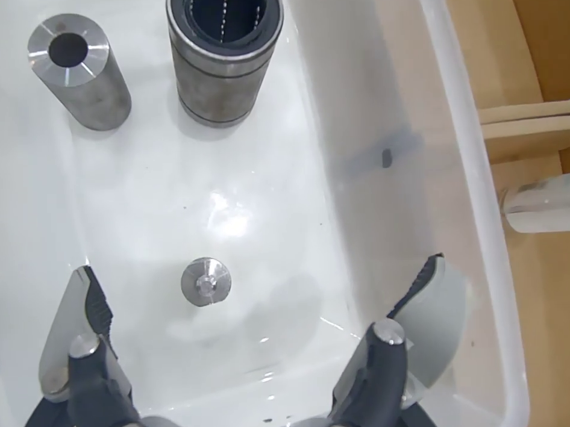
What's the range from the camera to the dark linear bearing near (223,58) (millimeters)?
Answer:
It's roughly 121 millimeters from the lens.
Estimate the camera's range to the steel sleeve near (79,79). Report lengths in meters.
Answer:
0.132 meters from the camera.
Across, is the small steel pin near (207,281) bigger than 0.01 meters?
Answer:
yep
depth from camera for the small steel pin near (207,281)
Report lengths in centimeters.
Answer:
14.1 centimeters from the camera.
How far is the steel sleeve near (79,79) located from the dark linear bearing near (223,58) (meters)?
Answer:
Just about 0.069 meters.
